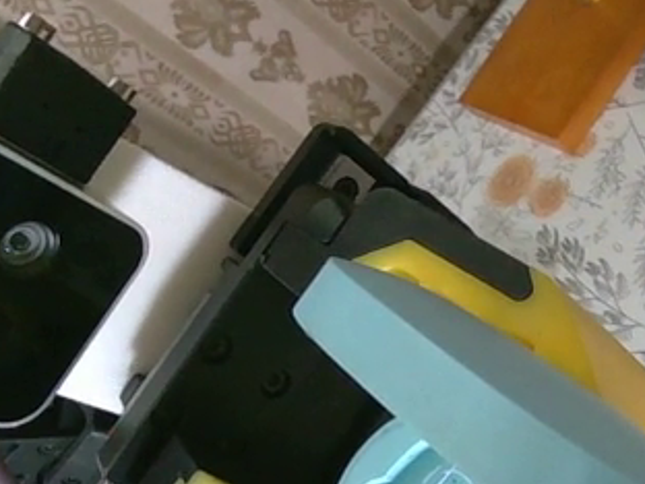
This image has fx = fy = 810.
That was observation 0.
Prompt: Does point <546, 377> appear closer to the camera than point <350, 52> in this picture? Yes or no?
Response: Yes

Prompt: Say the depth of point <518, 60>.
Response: Approximately 56.9 cm

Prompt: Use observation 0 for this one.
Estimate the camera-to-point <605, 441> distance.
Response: Approximately 7.0 cm

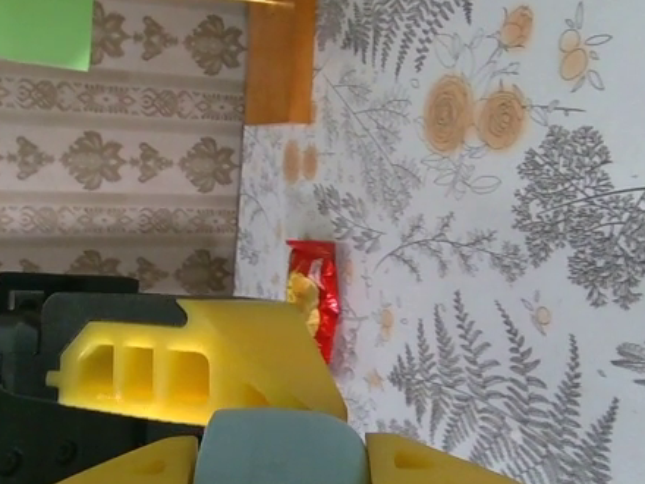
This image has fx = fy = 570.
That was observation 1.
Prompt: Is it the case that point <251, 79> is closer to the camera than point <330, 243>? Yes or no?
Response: No

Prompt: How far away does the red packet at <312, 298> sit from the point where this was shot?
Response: Approximately 42.3 cm

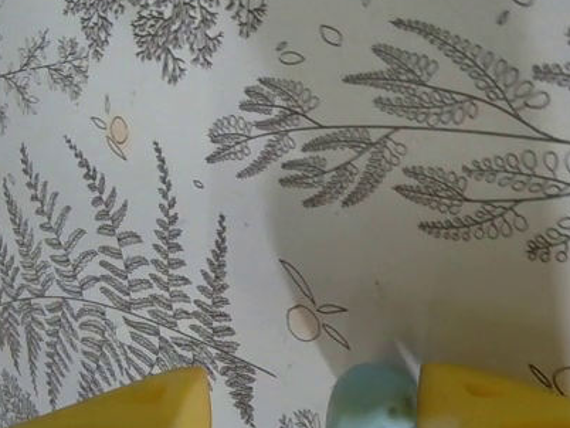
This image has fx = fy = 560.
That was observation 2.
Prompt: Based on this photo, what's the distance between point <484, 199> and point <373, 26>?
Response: Approximately 3.6 cm

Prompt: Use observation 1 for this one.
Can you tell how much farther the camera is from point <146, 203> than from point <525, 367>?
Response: Approximately 42.4 cm

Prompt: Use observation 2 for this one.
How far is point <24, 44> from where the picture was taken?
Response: Approximately 17.6 cm

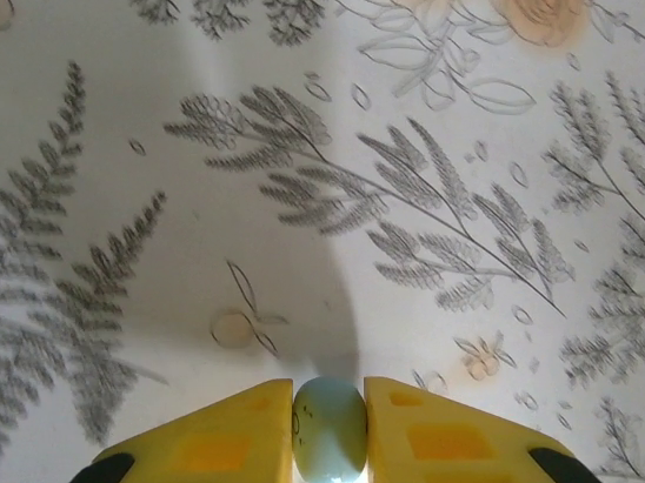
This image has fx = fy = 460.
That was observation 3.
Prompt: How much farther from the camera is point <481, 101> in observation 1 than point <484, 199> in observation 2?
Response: 19.6 cm

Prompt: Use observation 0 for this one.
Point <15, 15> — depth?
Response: Approximately 62.3 cm

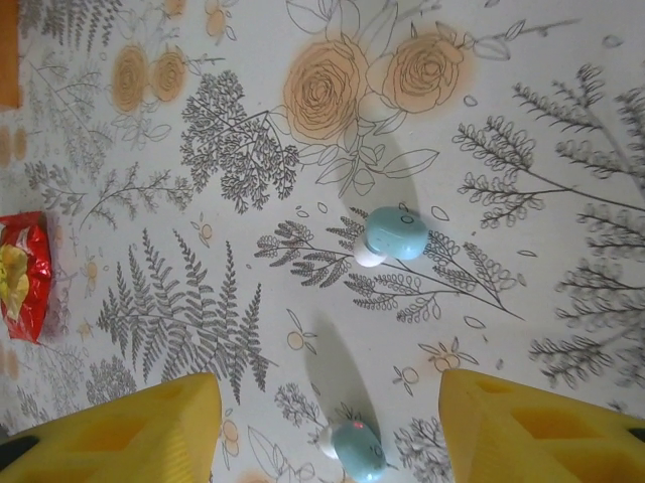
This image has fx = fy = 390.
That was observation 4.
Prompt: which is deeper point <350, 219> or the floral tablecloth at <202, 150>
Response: The floral tablecloth at <202, 150>

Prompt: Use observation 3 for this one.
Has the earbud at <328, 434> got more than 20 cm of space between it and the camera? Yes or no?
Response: No

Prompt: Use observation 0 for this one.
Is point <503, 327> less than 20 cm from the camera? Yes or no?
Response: Yes

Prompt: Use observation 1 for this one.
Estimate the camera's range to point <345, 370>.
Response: Approximately 41.4 cm

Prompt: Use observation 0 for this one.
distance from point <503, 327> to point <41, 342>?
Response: Approximately 7.2 cm

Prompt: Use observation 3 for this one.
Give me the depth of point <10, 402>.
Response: Approximately 8.3 cm

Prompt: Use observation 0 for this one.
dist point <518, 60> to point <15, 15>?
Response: Approximately 35.7 cm

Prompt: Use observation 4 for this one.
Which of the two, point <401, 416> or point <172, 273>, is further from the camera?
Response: Point <172, 273>

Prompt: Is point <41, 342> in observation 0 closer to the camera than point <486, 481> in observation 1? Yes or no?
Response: No

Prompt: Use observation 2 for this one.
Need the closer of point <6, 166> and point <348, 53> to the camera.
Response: Point <348, 53>

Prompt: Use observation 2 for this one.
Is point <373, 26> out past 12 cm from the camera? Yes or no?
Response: No

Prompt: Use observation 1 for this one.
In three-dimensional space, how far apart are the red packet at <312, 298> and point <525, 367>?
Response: Approximately 19.0 cm

